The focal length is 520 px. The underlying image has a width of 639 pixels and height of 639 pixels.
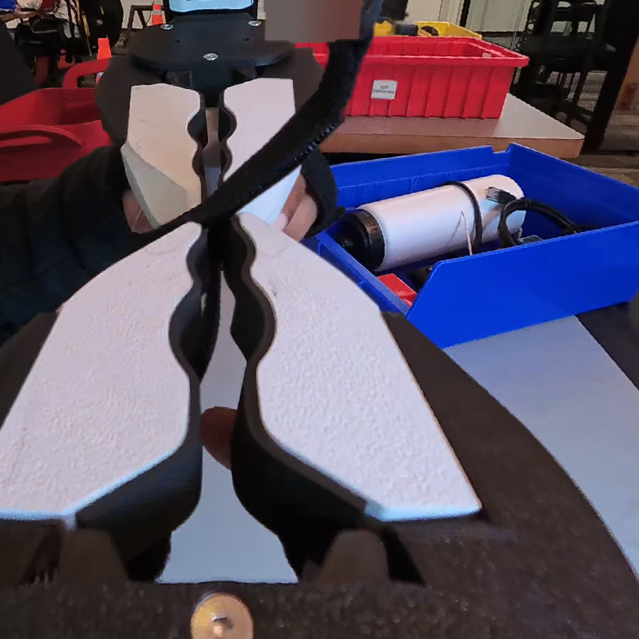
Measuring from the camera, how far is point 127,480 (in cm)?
6.6

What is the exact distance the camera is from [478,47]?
3.430 ft

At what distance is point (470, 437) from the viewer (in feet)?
0.261

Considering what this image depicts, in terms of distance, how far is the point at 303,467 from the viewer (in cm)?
7.1

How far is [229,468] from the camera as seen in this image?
35.9cm

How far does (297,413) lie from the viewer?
0.078 meters

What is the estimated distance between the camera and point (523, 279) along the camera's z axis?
0.471 meters

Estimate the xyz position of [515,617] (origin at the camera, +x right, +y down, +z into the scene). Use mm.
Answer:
(19, 30, 62)

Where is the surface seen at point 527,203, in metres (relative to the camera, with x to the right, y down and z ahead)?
(0.210, -0.128, 0.598)

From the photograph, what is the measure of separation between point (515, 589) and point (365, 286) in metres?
0.414

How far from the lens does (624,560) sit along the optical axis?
0.228 ft

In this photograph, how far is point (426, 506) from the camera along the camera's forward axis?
0.070 meters

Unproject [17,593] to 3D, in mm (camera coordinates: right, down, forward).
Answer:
(-31, 27, 51)
